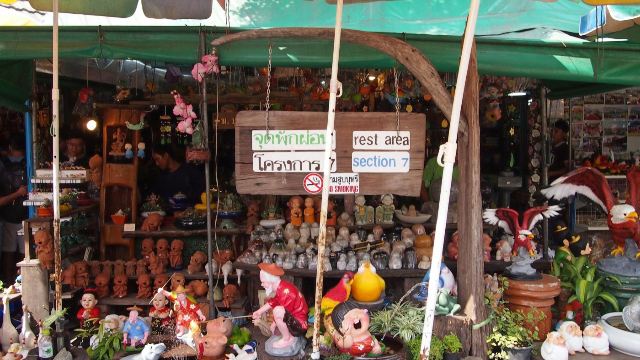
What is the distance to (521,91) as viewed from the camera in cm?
624

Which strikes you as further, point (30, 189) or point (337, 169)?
point (30, 189)

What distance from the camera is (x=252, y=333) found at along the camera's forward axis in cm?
395

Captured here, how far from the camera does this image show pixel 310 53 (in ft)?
12.2

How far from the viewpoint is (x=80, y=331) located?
13.2ft

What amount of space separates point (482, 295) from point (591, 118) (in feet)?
16.3

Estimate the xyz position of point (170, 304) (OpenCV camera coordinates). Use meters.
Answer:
(-1.32, 1.10, 4.18)

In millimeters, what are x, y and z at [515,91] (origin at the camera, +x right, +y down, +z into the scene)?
(2544, -1146, 6141)

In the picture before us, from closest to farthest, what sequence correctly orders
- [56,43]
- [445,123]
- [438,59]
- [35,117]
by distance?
[56,43] → [438,59] → [35,117] → [445,123]

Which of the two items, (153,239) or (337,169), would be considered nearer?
(337,169)

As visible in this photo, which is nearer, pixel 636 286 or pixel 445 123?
pixel 636 286

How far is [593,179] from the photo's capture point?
407cm

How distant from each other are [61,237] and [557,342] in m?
4.44

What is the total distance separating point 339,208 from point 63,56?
3.24m

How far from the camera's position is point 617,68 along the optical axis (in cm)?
382

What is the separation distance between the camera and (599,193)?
4109 millimetres

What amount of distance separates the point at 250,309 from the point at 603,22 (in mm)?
3912

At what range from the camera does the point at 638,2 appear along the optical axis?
263cm

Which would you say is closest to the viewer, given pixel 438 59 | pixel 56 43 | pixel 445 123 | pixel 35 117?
pixel 56 43

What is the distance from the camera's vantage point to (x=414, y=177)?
3.58 meters

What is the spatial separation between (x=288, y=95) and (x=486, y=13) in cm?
230

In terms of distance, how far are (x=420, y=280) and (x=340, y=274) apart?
71cm

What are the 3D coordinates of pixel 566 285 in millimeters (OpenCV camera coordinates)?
(2091, 895, 4008)
